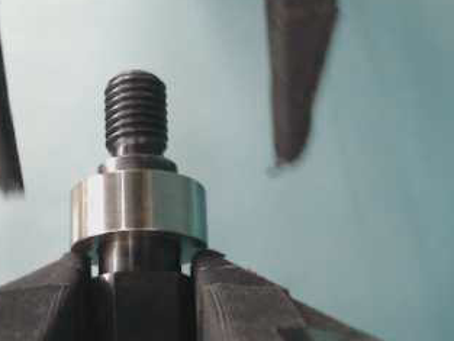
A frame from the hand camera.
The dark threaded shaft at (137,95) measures 11 mm across.
